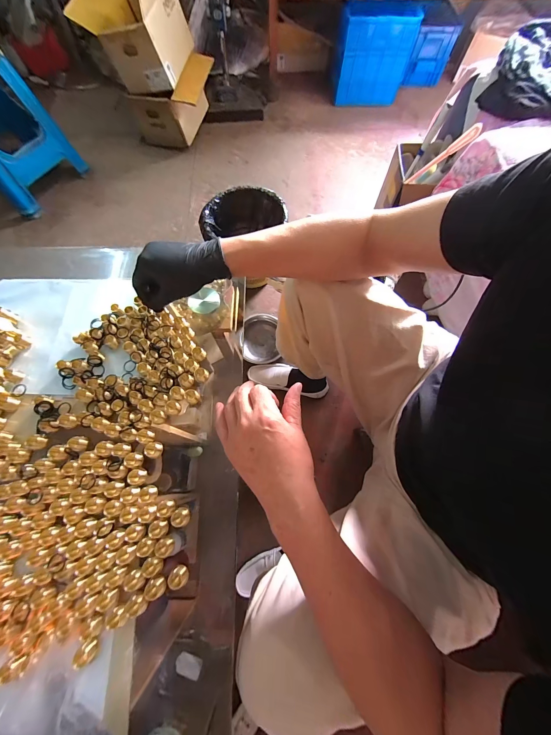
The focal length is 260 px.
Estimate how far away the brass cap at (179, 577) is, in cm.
30.6
